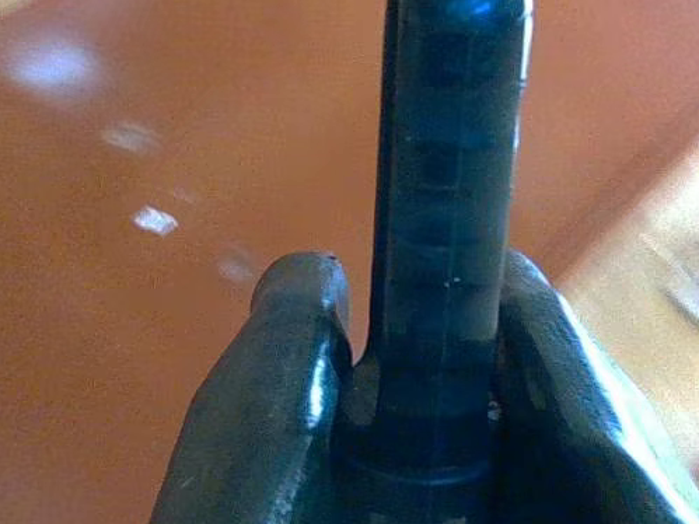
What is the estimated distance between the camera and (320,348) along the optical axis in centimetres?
6.7

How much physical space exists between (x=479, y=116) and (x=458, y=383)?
29mm

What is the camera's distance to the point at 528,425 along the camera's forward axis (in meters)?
0.06

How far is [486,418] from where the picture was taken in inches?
2.55

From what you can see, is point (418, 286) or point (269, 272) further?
point (269, 272)

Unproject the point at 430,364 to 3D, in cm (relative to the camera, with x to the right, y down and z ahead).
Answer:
(0.9, 1.1, 6.2)

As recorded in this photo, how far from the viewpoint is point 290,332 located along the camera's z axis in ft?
0.22

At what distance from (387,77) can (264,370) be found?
0.03 m

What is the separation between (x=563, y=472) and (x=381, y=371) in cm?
2.1

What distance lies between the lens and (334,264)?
0.09 m

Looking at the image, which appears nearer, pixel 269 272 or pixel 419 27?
pixel 419 27

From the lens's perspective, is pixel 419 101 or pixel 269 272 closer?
pixel 419 101

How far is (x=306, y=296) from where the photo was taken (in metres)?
0.07

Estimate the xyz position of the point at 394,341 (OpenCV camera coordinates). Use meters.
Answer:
(0.005, 0.009, 0.062)

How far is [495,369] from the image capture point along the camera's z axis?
71 millimetres

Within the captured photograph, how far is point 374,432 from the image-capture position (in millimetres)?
65

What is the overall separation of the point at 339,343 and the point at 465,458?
0.02m

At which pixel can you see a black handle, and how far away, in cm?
(444, 118), 5.7 cm
